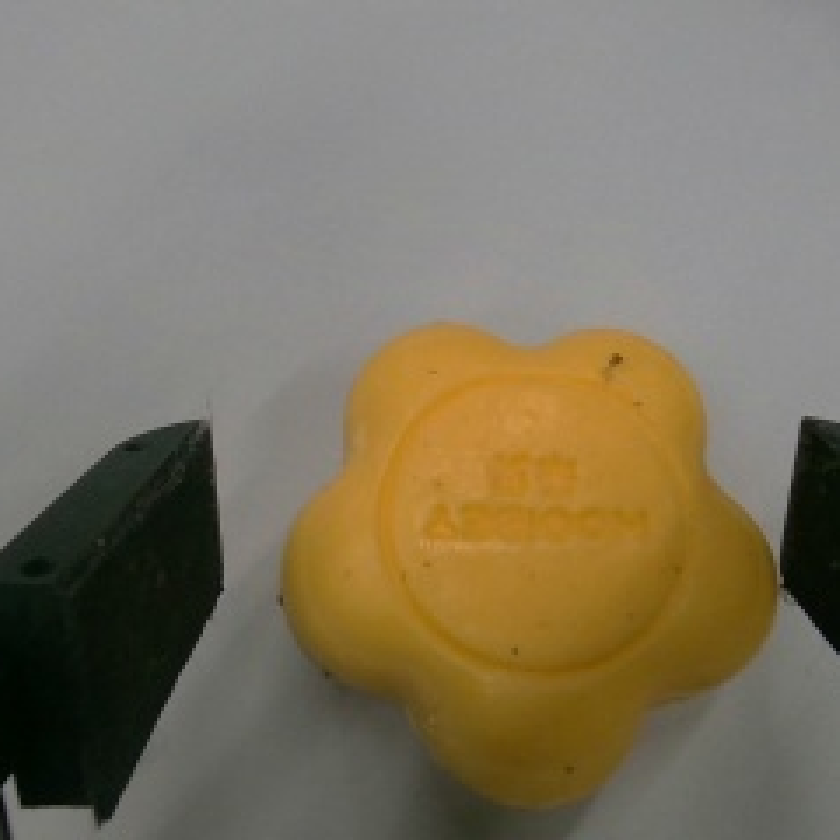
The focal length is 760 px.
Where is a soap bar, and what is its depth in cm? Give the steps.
Position in the image: (533, 586)
Opposite edges: (360, 374), (682, 696)
Apparent size = √((682 - 360)² + (696 - 374)²) = 455 px
Real size ≈ 5.9 cm
Distance = focal length × real size / apparent size = 760 × 5.9 / 455 = 9.9 cm
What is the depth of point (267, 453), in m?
0.134
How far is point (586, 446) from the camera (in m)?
0.097
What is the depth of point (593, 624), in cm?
9.0
